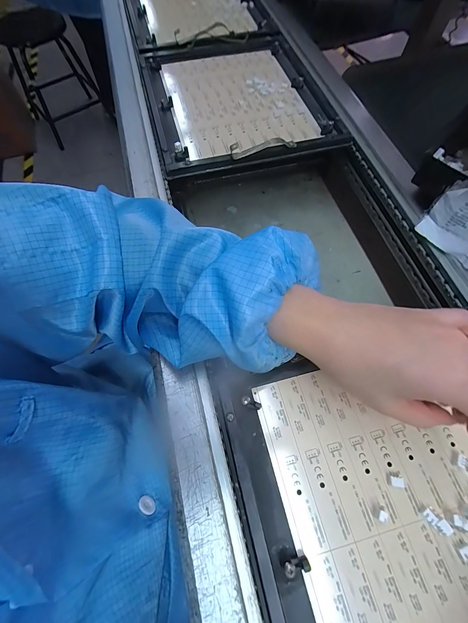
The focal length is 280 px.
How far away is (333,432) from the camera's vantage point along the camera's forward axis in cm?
24.3

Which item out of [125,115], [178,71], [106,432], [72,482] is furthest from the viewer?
[178,71]

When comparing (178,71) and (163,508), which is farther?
(178,71)

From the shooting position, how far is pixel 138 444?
0.34m

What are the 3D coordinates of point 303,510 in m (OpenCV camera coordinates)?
(0.056, 0.160, 0.220)

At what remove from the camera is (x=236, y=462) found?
0.23 metres

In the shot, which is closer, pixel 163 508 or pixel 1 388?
pixel 1 388

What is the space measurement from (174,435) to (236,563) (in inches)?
3.93

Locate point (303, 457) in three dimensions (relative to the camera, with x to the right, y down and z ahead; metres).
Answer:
(0.060, 0.125, 0.236)

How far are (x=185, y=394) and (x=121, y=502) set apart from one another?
143mm

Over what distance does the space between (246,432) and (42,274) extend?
0.21 m

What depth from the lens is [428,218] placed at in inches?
12.62

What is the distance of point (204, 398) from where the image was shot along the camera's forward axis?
0.822 ft

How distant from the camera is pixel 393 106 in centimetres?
47.1

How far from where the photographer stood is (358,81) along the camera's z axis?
18.10 inches

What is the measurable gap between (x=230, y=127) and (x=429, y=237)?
31.7 cm

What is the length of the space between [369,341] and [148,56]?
61.8 centimetres

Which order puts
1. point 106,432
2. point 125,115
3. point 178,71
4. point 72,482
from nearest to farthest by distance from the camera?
1. point 72,482
2. point 106,432
3. point 125,115
4. point 178,71

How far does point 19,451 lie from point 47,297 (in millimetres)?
119

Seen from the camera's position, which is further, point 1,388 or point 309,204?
point 309,204

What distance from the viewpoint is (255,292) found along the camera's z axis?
0.18m

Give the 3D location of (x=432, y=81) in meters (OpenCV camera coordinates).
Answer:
(0.338, -0.393, 0.469)

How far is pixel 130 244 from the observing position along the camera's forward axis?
0.23 m
